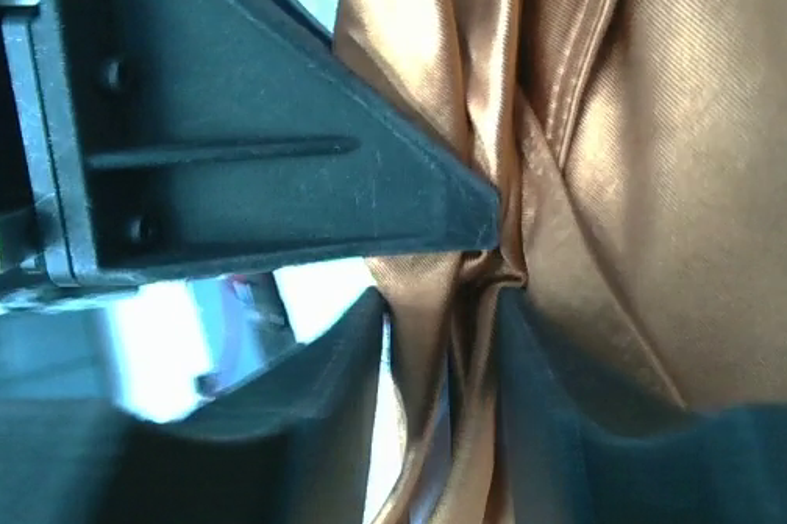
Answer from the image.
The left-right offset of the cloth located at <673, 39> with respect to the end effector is 3.7 centimetres to the right.
